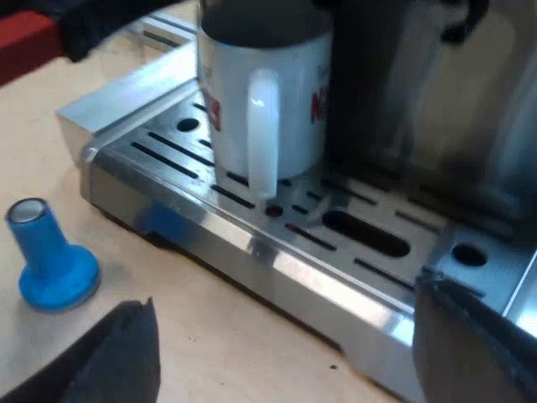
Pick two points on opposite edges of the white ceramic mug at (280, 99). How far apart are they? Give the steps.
Real span ≈ 7.5 cm
Edges: (205, 99), (326, 99)
Span in the image = 326 - 205 = 121 px
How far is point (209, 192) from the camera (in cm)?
33.6
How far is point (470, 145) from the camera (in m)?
0.31
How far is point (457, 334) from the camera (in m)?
0.09
